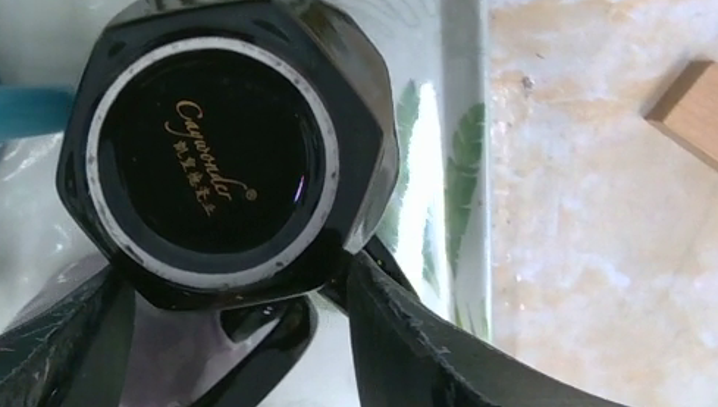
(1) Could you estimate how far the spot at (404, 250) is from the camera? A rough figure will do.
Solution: 24 cm
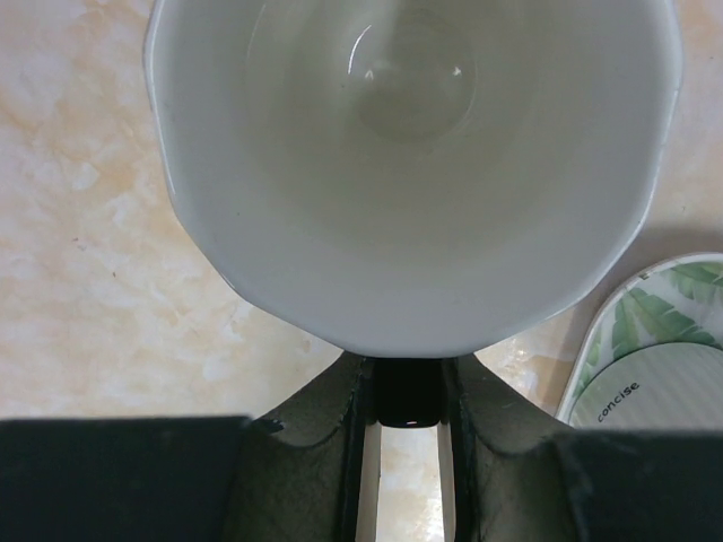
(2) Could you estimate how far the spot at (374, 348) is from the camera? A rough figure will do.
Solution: 8 cm
